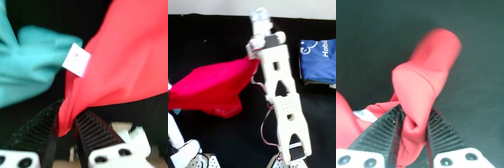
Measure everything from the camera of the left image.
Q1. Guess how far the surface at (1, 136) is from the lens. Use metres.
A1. Somewhere near 0.266 m.

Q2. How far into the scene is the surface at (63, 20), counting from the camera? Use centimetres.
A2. Around 20.3 cm.

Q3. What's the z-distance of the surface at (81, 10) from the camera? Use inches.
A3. Somewhere near 7.7 in.

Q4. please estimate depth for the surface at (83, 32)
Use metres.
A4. 0.204 m or so.

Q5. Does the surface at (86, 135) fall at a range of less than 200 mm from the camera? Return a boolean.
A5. True

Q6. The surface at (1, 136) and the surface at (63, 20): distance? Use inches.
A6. I'd say 8.3 in.

